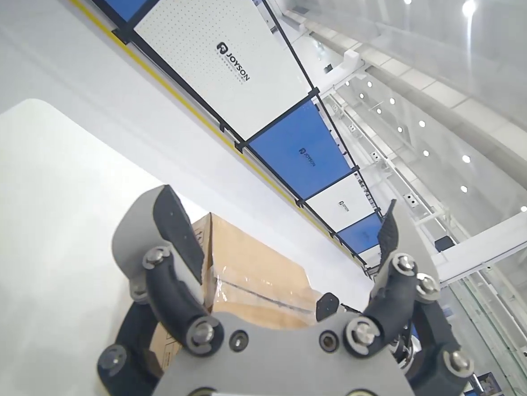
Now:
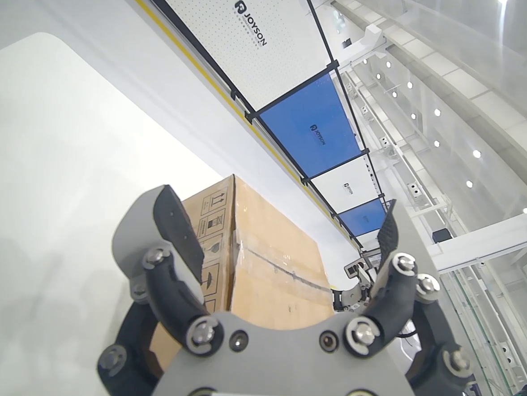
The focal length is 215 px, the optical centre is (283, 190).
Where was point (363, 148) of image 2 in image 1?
[353, 165]
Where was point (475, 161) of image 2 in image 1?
[466, 166]
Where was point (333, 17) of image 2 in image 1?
[313, 46]
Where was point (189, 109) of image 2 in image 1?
[179, 145]
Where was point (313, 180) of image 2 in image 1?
[308, 201]
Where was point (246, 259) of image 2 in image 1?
[226, 292]
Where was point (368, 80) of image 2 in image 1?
[352, 100]
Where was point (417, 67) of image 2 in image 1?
[396, 83]
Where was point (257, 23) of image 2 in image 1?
[239, 61]
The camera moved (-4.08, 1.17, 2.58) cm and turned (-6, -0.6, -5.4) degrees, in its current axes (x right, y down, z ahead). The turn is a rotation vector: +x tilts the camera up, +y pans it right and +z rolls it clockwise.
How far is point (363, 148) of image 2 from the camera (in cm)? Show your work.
Same point in image 1: (353, 165)
Lens distortion: small
Corrected for the turn = (353, 165) rotated by (6, 0.6, 5.4) degrees = (360, 149)
Parallax in x = 360 - 363 = -3 px, too small to triangulate
Depth by eye: about 313.3 cm
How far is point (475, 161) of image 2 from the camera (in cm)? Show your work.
Same point in image 1: (466, 166)
Lens distortion: too large to triangulate
Depth by eye: about 510.7 cm
